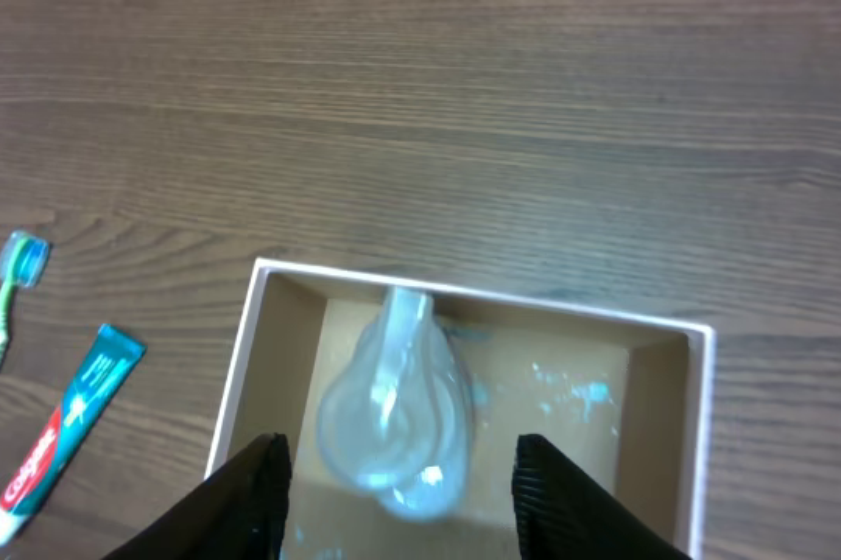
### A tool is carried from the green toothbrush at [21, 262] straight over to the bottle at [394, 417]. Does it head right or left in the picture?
right

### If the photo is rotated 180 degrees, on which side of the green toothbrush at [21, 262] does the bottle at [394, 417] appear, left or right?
left

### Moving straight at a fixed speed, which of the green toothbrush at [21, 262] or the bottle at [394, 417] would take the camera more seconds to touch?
the green toothbrush

